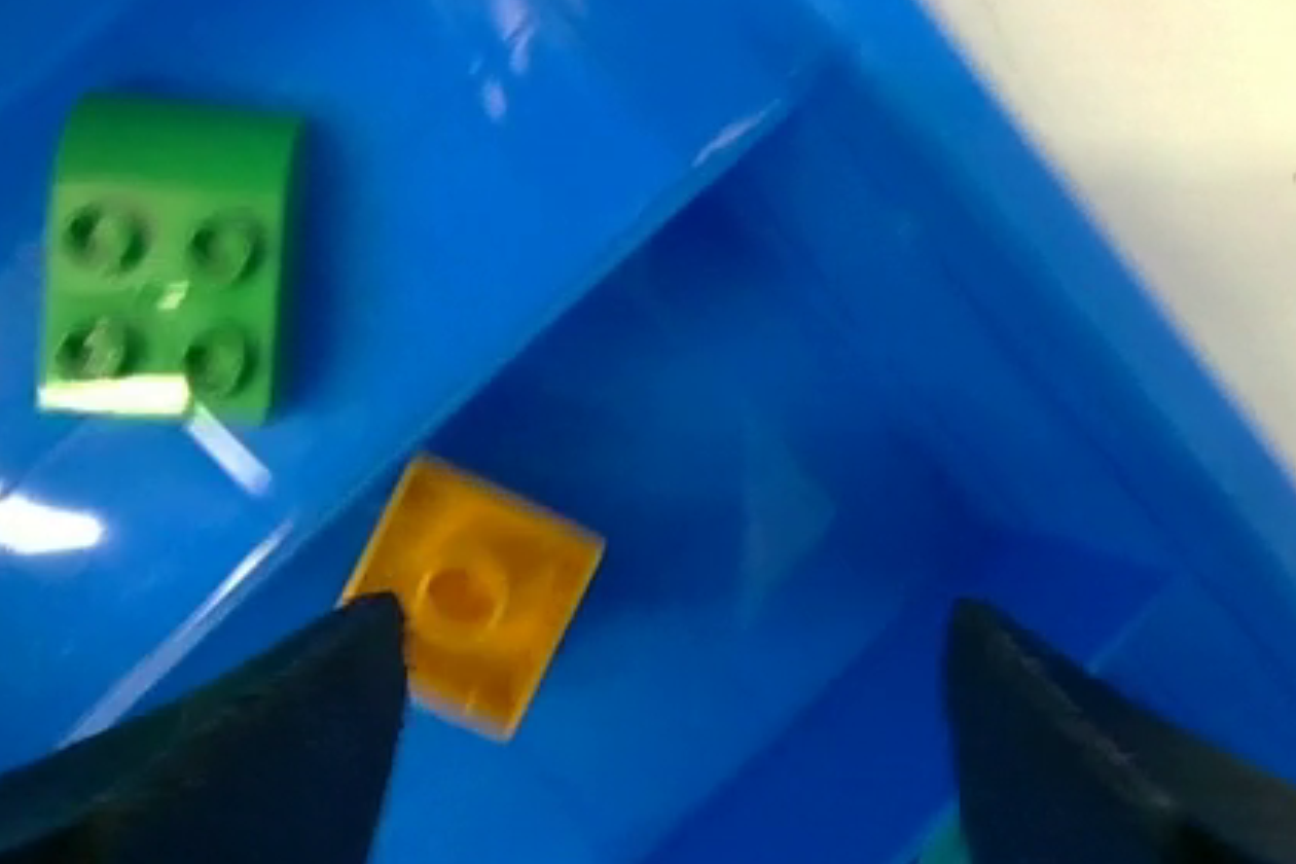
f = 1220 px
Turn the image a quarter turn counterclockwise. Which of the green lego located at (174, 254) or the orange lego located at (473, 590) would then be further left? The green lego.
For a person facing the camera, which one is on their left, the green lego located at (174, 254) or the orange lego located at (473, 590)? The orange lego.
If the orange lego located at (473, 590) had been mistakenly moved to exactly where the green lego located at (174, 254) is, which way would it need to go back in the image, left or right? Right.
